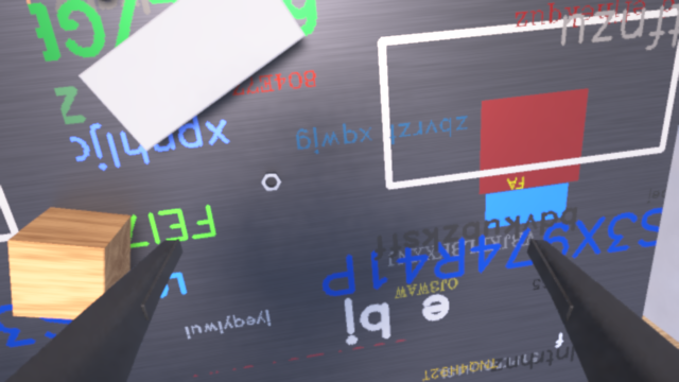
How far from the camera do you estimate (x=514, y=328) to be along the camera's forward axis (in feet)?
1.02

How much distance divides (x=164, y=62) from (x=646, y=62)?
271 mm

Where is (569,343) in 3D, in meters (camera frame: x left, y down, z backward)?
(-0.173, 0.115, -0.324)

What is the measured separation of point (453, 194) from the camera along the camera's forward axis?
0.27 meters

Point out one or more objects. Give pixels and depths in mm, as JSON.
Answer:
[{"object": "nut", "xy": [271, 186], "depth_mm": 248}, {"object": "box", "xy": [188, 62], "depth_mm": 201}, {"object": "cube", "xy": [67, 261], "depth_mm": 206}]

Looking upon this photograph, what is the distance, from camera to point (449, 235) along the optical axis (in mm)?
278

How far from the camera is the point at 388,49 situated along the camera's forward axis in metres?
0.23

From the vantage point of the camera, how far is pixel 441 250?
0.28m

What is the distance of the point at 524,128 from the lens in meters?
0.26

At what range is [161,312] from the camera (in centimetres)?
26.8

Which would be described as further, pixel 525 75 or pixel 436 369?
pixel 436 369

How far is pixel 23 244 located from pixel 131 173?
60 mm

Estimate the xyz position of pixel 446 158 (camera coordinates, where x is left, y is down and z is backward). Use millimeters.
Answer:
(-64, -20, -260)

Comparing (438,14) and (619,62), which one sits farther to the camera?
(619,62)

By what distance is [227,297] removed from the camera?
0.890 ft

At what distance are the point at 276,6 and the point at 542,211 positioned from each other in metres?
0.21

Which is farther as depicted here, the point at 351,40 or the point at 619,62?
the point at 619,62

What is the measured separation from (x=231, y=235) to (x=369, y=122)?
0.10 m
